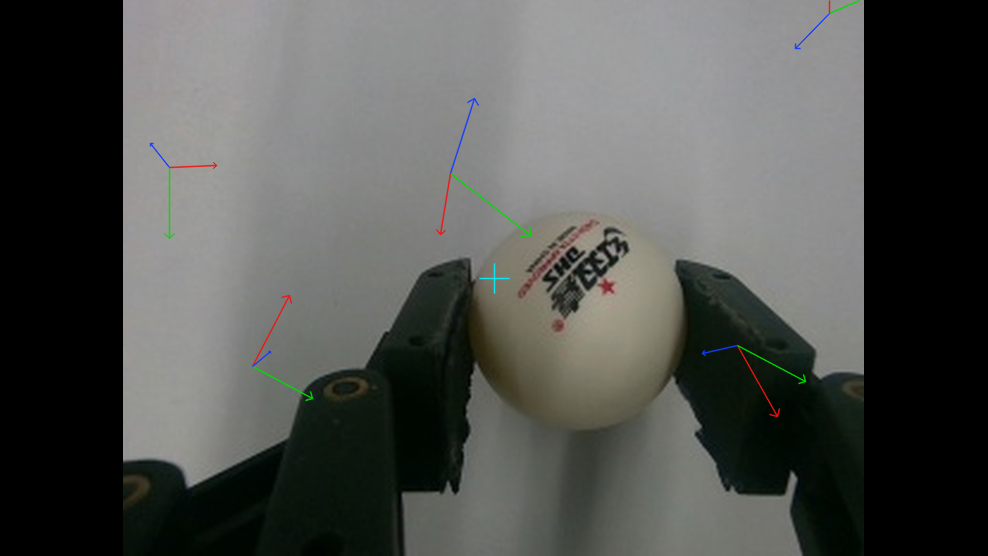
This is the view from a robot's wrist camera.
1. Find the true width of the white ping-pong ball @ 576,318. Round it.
0.03 m.
